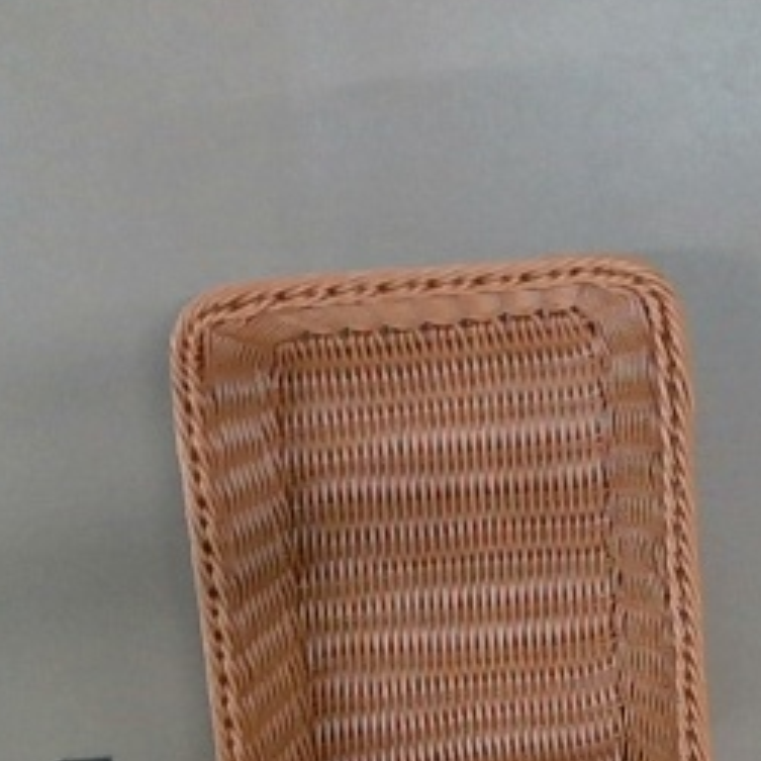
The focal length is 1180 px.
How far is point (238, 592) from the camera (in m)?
0.59
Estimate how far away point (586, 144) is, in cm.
59.5
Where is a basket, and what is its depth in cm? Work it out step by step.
Location: (441, 480)
Opposite edges: (202, 617), (695, 582)
Size in pixels = sqrt((695 - 202)^2 + (617 - 582)^2) = 494 px
Real size: about 24.1 cm
Depth = focal length * real size / size in pixels = 1180 * 24.1 / 494 = 57.6 cm
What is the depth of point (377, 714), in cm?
64.3
